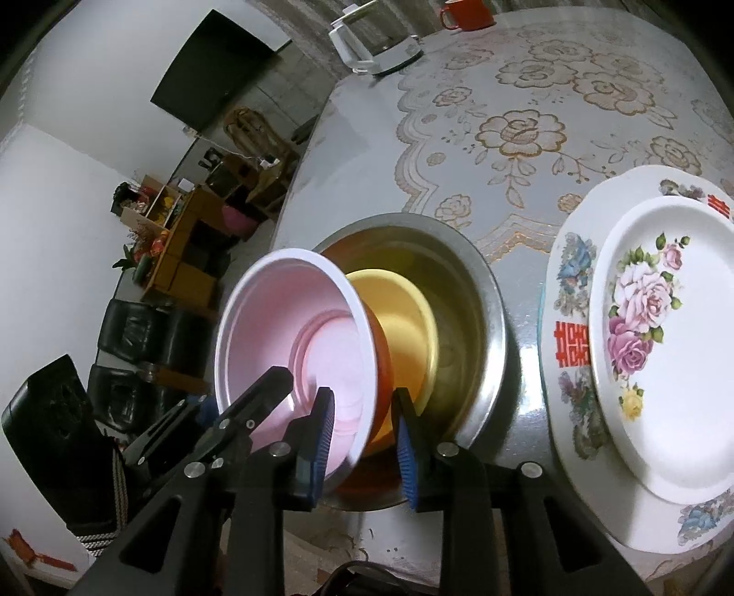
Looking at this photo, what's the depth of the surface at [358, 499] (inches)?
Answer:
4.5 in
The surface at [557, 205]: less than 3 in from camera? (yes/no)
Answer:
No
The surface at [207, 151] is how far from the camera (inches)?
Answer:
74.5 in
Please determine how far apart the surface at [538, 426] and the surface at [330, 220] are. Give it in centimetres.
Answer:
28.2 cm
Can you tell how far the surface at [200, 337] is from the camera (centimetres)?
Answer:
228.6 cm
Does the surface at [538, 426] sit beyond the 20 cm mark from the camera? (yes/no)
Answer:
No
